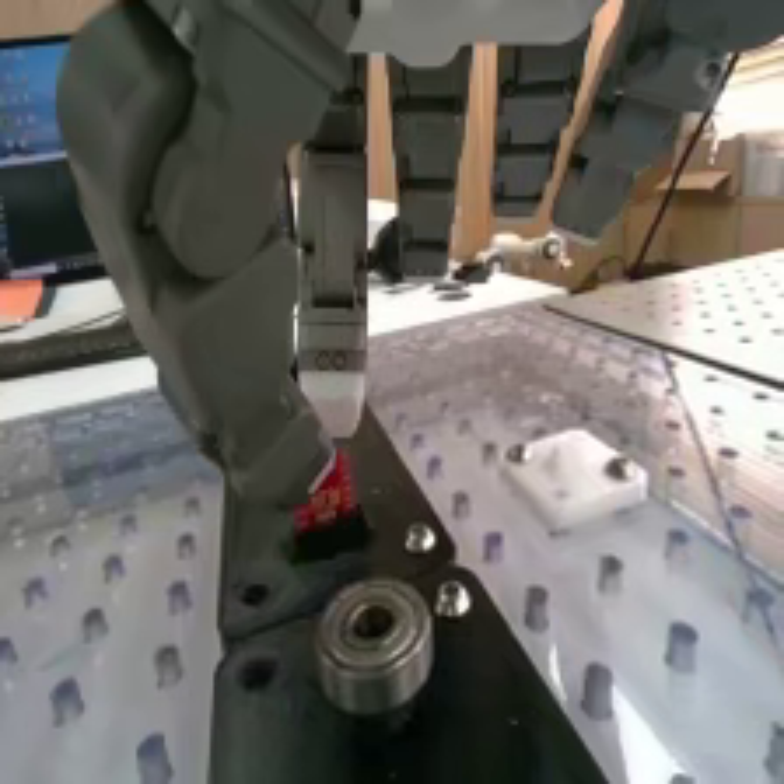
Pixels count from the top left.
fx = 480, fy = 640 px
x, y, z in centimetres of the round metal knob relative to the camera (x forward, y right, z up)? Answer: (9.2, -0.4, -3.7)
